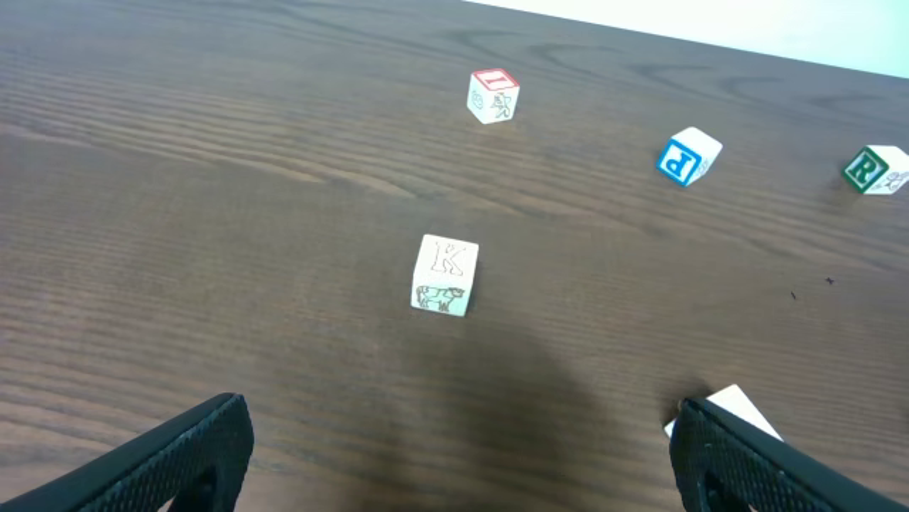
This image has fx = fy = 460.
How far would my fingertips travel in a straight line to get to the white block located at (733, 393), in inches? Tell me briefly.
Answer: About 7.0 inches.
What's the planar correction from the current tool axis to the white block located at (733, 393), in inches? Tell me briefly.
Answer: Go 5.1 inches to the right and 3.1 inches down.
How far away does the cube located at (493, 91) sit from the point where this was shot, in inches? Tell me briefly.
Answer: That's 14.0 inches.
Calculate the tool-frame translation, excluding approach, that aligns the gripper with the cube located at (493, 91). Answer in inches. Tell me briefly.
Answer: You'd move 1.1 inches to the right and 1.2 inches up.
